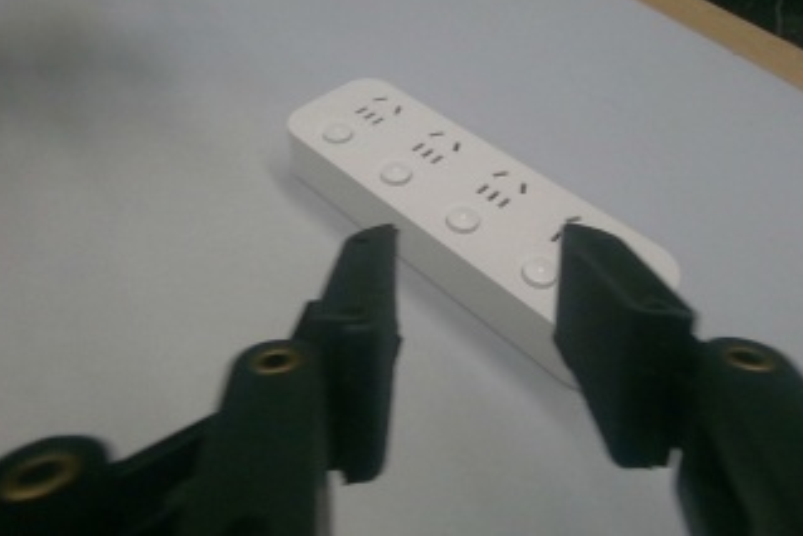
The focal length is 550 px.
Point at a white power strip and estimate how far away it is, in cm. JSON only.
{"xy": [398, 167], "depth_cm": 26.3}
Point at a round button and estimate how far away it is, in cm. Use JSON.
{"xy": [461, 217], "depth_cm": 24.4}
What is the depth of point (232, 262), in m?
0.261
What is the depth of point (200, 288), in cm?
25.1
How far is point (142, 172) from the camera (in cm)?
30.0
